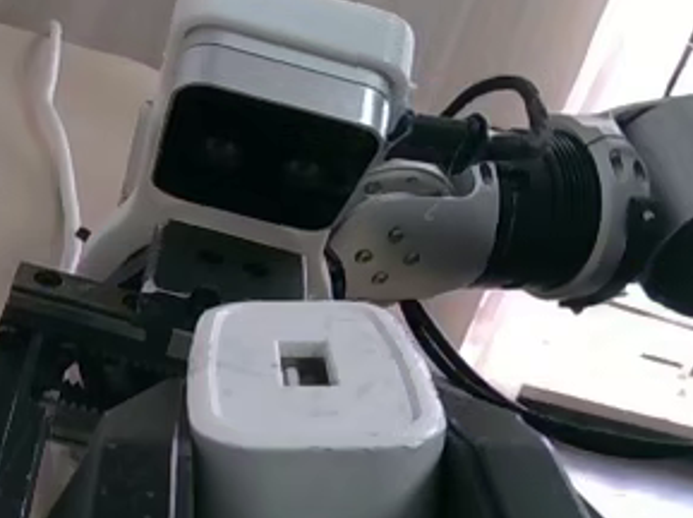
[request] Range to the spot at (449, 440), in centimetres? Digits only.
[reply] 8.3
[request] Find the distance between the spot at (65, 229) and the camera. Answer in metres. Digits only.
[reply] 0.374
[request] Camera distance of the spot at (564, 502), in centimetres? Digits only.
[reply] 7.5
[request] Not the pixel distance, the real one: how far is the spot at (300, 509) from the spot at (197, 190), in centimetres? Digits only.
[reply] 12.1
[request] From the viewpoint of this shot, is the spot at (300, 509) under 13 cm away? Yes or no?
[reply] yes
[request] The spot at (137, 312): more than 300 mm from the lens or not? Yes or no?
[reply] no
